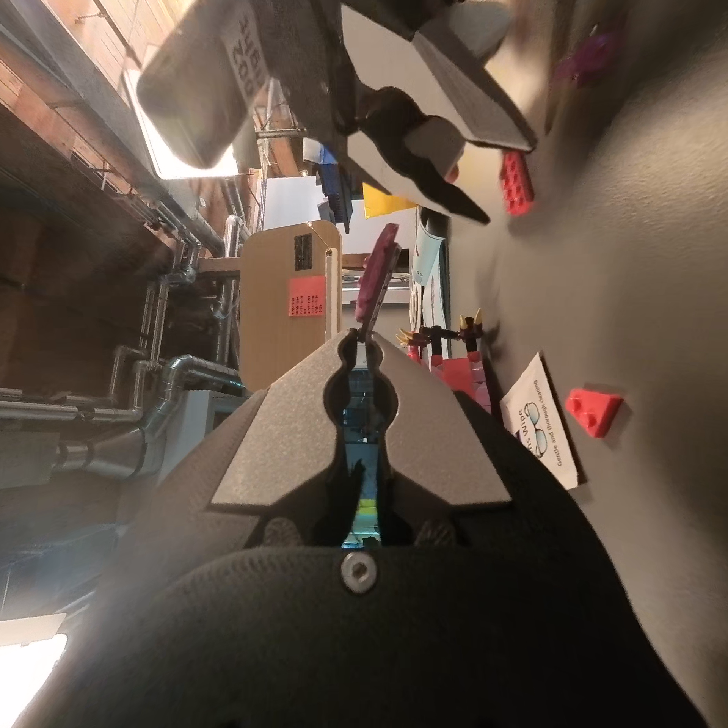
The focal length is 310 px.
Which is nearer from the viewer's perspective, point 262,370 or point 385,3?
point 385,3

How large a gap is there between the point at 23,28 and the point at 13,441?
2230 millimetres

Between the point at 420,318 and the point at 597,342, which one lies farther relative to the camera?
the point at 420,318

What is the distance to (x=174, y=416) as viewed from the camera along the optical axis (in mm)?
2944

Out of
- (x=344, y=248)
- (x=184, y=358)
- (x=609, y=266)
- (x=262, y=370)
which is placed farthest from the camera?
(x=344, y=248)

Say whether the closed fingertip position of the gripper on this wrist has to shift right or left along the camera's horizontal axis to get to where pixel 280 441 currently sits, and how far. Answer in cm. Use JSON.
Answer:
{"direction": "left", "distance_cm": 2.2}

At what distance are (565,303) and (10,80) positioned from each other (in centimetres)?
381.8

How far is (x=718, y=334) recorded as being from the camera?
63 millimetres

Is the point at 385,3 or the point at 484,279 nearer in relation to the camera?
the point at 385,3

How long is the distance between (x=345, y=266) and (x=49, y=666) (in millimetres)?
3027

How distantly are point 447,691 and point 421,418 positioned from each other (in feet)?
0.178

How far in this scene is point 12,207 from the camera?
202.3cm

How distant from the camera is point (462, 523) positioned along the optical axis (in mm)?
61

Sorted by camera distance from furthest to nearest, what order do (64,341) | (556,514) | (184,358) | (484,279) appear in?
(184,358) > (64,341) > (484,279) > (556,514)

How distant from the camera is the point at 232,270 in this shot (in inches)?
125.96

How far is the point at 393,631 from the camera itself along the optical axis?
0.144 feet

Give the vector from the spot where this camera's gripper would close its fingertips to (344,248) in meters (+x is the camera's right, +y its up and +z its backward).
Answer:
(-0.270, 1.614, -4.158)

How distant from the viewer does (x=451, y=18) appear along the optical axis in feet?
0.448

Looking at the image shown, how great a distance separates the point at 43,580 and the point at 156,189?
2.885m

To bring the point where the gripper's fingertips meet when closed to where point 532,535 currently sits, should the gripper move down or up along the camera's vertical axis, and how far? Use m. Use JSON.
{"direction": "down", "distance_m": 0.048}

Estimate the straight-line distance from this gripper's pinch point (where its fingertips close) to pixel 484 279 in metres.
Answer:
0.106

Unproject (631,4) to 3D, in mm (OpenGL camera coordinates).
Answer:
(75, 100, -85)

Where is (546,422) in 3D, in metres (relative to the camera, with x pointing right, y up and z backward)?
(0.074, -0.024, -0.124)

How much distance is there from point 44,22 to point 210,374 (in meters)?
2.539

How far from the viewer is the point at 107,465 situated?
7.706 feet

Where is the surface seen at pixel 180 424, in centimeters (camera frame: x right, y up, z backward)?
(-175.2, -58.1, -291.8)

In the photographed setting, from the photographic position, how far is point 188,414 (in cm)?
293.4
